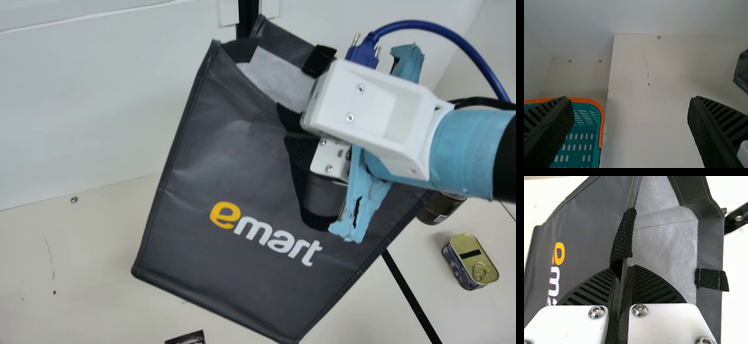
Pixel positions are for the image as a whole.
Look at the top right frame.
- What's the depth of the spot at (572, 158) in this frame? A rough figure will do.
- ~45 centimeters
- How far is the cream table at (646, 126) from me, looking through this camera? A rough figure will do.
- ~44 centimeters
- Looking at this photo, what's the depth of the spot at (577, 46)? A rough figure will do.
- ~70 centimeters
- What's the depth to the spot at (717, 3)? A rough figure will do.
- ~50 centimeters
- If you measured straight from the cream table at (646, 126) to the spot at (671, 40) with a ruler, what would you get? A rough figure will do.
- ~34 centimeters
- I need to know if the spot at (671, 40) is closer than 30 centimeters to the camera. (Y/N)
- N
